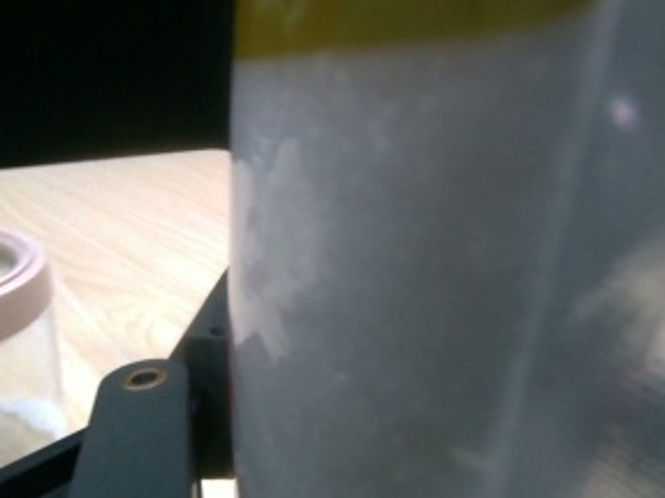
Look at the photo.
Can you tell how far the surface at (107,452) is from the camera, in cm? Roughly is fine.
6 centimetres.
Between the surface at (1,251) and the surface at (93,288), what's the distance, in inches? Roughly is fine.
7 inches.
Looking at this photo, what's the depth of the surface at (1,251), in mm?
197 millimetres.
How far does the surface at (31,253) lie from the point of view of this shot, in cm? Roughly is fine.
19 centimetres.
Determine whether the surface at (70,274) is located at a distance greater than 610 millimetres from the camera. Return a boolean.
False
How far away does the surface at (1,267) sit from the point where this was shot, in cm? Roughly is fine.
20 centimetres.
